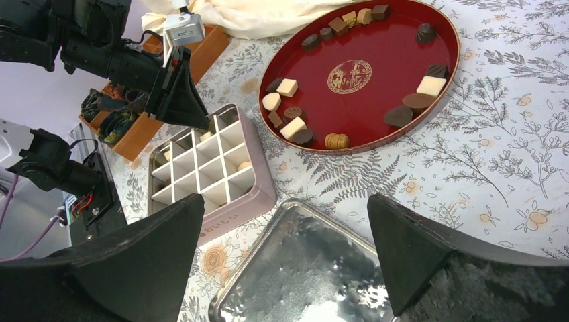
Pulling the red plate seen at [378, 51] to centre it in the picture: is the trailing edge its right or left side? -> right
Going by the picture, should the red plate seen at [378, 51] be shifted left or right to make it less off-centre? -> left
